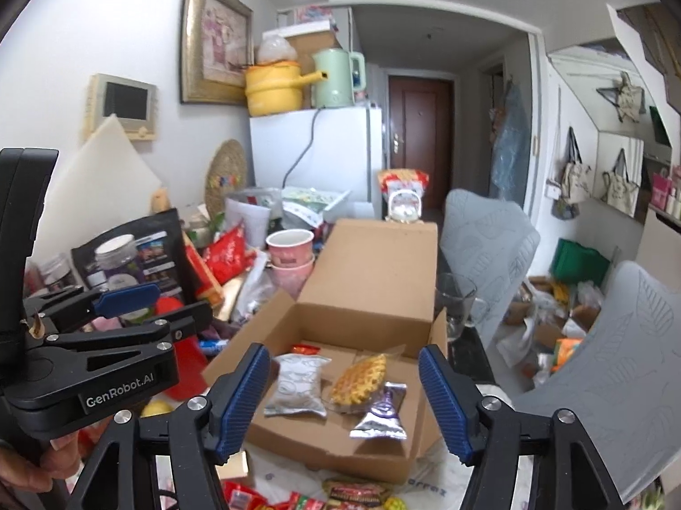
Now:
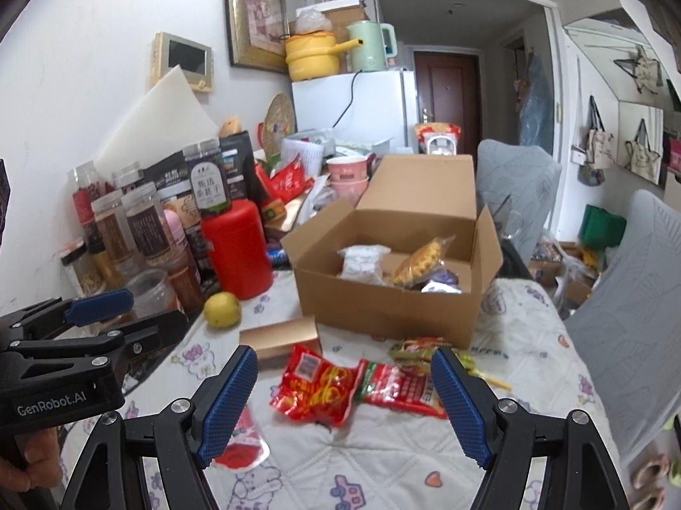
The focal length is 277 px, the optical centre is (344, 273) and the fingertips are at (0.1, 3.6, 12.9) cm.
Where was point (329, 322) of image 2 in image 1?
[262, 445]
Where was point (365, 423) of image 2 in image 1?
out of view
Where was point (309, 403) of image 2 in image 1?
out of view
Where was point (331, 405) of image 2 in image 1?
out of view
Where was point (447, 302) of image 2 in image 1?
[376, 463]
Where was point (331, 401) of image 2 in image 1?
out of view
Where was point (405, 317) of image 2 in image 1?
[335, 463]
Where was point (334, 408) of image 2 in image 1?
out of view
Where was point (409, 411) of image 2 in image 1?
out of view
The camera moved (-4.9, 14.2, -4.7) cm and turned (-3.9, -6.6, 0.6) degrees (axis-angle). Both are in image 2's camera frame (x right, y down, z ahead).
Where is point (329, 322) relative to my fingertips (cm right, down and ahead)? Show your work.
Same point in image 1: (262, 445)
Lens distortion: too large to triangulate
Depth ≈ 37.4 cm
Right of the camera = (x - centre x) × depth / focal length = (329 - 344) × 37.4 / 277 = -2.0 cm
Down from the camera = (y - centre y) × depth / focal length = (322 - 273) × 37.4 / 277 = 6.6 cm
Offset = (right, down, depth) - fingertips = (-2.0, 6.6, 37.4) - (0.1, 3.6, 12.9) = (-2.1, 3.0, 24.5) cm
Between the fingers? no
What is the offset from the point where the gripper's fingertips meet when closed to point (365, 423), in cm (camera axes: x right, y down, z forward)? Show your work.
Same point in image 1: out of view, so can't triangulate
Depth ≈ 24.8 cm
Right of the camera ≈ 2.2 cm
Down from the camera ≈ 15.1 cm
Offset = (right, down, depth) - fingertips = (2.2, 15.1, 24.8) - (0.1, 3.6, 12.9) = (2.1, 11.5, 11.9) cm
Between the fingers? no
